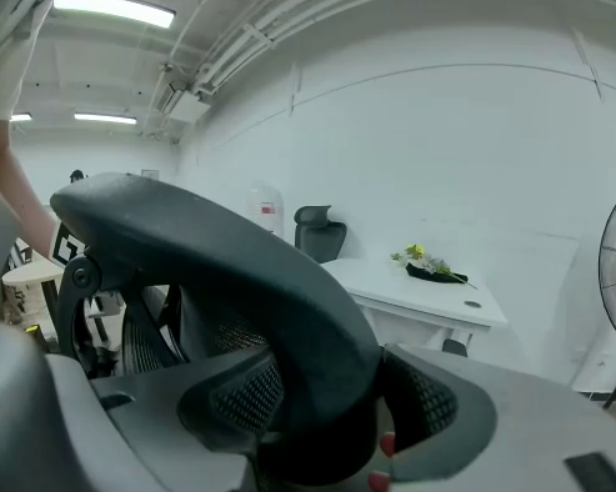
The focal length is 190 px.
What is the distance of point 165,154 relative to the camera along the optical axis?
4.388m

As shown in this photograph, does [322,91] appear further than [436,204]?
Yes

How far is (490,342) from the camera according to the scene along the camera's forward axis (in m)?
0.847

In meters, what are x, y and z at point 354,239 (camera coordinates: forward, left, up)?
(1.453, -0.359, 0.054)

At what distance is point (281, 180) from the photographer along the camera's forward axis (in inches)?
76.12

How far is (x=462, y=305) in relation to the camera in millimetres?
587

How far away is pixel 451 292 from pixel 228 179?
295.1 centimetres

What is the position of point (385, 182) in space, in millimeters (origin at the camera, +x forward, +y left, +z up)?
(1256, -547, 456)

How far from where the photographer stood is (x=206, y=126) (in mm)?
3279

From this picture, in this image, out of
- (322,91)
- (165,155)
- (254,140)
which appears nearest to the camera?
(322,91)

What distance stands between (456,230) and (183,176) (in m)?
5.463

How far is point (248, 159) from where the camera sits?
7.627 ft

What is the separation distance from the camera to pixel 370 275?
1.005 meters

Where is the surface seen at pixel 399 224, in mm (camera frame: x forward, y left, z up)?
(1215, -625, 154)

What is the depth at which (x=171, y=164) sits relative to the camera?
4.574 m

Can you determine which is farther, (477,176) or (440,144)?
(440,144)

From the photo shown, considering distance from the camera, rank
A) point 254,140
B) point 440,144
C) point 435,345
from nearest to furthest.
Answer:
point 440,144 → point 435,345 → point 254,140

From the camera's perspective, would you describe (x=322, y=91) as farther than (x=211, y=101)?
No

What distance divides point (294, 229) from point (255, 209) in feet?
1.427

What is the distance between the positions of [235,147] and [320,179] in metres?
1.689

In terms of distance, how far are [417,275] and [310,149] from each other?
1419mm

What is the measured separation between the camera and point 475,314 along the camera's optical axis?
1.675ft

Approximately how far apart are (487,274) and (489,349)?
53.9cm
